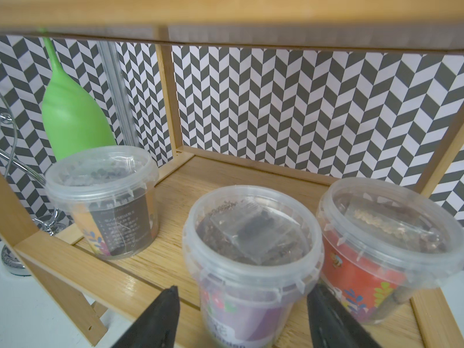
Operator: How far apart sideways are the gripper tips and the orange-labelled tub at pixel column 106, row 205, and in what direction? I need it in meters.
Robot: Left by 0.081 m.
Operator: If the end effector travels 0.02 m straight along where it's pointed, does it stop short of the orange-labelled tub? (yes/no)
Robot: Yes.
Operator: In the camera on the hand, the orange-labelled tub is how much up or down from the gripper center line? I need it in meters.
Robot: Up by 0.020 m.
